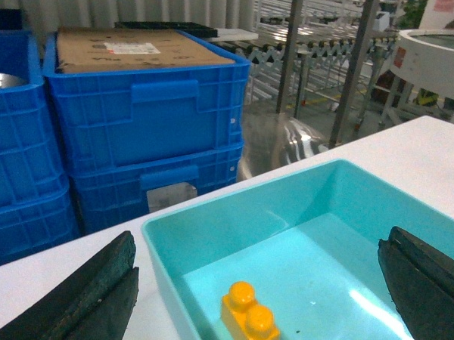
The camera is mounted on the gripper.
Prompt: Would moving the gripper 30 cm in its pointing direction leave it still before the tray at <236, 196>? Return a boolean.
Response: False

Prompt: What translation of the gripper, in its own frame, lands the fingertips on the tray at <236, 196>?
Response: Left: 0.5 cm, down: 15.3 cm, forward: 23.1 cm

